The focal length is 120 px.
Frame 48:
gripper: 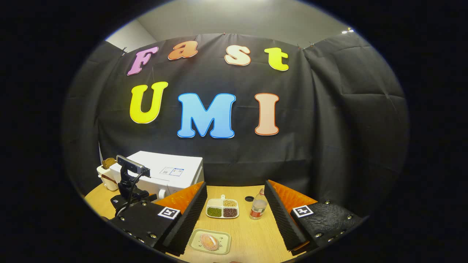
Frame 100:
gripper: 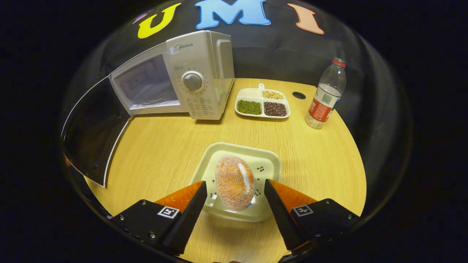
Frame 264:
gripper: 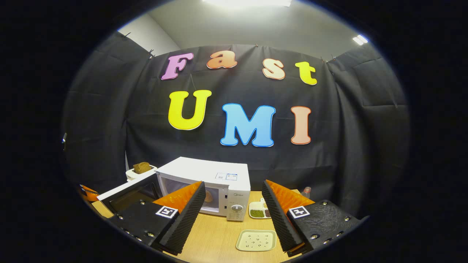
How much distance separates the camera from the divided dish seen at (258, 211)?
0.468 m
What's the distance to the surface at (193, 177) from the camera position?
0.405 m
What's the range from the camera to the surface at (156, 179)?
0.396 m
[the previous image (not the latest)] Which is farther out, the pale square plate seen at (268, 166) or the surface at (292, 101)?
the surface at (292, 101)
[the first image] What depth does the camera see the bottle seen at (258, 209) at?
0.359 m
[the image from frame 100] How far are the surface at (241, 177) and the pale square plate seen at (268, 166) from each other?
0.082 m
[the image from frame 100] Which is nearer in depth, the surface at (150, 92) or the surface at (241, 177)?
the surface at (241, 177)
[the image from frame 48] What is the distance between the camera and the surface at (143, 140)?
0.600 m
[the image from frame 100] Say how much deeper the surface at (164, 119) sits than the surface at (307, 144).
0.090 m
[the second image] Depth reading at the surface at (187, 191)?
0.109 m
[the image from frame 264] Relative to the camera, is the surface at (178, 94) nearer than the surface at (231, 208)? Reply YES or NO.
NO
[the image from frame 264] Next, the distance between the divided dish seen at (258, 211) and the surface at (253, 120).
0.604 m
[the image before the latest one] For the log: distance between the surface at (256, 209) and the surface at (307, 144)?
0.193 m
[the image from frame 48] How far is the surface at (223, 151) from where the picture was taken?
0.673 m
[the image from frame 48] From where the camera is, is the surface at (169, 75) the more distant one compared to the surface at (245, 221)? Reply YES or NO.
YES
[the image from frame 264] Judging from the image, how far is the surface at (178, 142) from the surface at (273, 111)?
0.672 m
